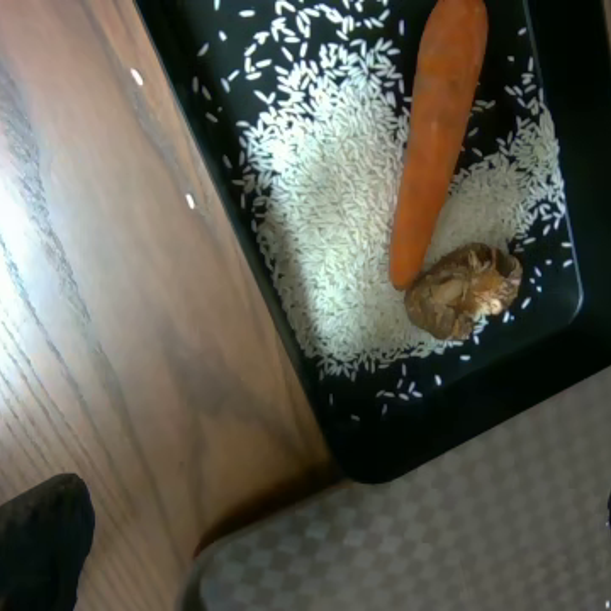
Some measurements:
1. Where do I need to move, side to side and up and down, to be pointing at the carrot located at (457, 28)? Round it.
right 4 cm / up 8 cm
2. How far must I translate sideways so my jaws align with the shallow black tray located at (577, 330)? Round it.
right 13 cm
3. What's the distance from my viewpoint to the shallow black tray located at (577, 330)? Round it.
33 cm
4. How deep is the carrot located at (457, 28) relative to the fingertips, in the gripper's pointing direction? Round it.
19 cm
